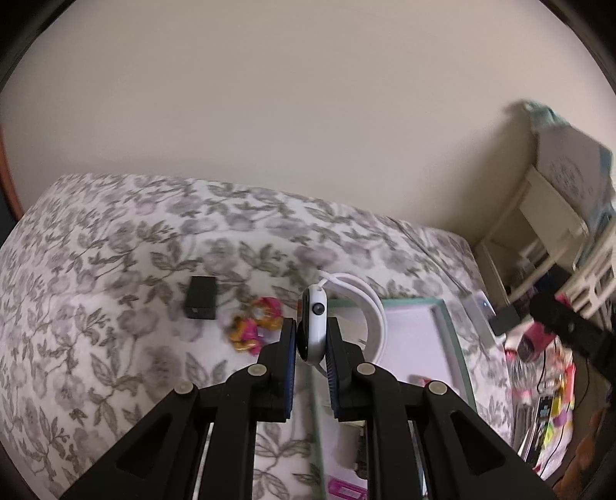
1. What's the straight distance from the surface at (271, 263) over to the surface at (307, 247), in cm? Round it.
7 centimetres
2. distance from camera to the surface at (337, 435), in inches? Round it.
9 inches
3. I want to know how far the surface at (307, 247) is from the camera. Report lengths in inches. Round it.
16 inches
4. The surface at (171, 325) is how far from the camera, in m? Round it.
0.27 metres
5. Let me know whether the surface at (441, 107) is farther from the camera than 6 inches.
Yes
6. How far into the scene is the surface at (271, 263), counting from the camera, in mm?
360 millimetres
